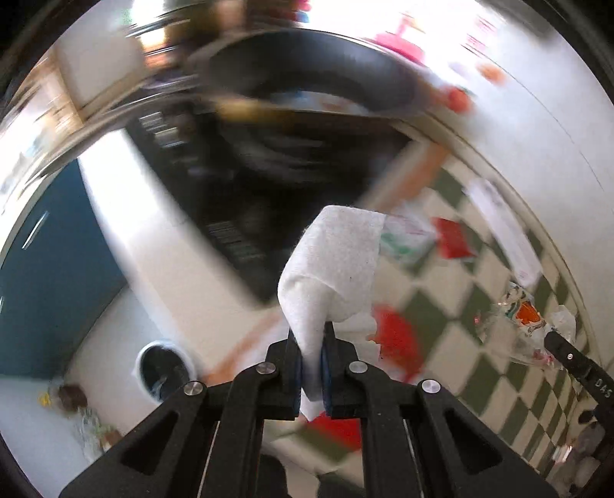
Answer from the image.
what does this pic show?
A gripper holding a white cloth above a kitchen counter, near a black stove with a big pan on it.
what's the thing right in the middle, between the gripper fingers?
It's a piece of white cloth, hanging in the gripper.
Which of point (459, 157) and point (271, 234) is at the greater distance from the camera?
Point (459, 157)
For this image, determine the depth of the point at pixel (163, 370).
28.6 inches
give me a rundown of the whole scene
A black gripper is holding a white cloth in what looks like a kitchen, seen through a wide-angle lens. There's a dark stovetop with a large pan on it, next to a surface with a green and cream checkered pattern that has some plastic packaging on it. On the left are a dark blue cabinet front and a pale floor with a few items on it.
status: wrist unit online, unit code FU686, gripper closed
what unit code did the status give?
It's FU686.
